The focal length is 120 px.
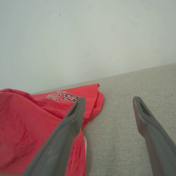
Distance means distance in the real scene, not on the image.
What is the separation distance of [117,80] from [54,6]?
381 millimetres

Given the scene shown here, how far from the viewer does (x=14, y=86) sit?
767mm

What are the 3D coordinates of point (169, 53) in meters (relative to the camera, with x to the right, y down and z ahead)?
(0.329, -0.141, 0.434)

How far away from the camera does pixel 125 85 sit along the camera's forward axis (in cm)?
29.8

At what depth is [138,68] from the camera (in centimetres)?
50.4

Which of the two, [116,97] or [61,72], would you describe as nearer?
[116,97]

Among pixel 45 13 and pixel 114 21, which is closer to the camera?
pixel 114 21

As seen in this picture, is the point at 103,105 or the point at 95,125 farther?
the point at 103,105

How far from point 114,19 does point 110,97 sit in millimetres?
327

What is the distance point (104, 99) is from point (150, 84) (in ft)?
0.371

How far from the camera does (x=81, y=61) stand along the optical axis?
567 millimetres

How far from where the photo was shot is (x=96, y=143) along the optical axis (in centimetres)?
18.9

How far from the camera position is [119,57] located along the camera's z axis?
50.6cm

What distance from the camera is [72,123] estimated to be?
0.268 ft

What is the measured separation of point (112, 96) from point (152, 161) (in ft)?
0.713

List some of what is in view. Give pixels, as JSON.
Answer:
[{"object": "shorts", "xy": [5, 127]}]

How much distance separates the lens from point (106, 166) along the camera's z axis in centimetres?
15.5

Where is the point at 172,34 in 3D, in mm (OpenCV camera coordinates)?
(316, -204, 397)
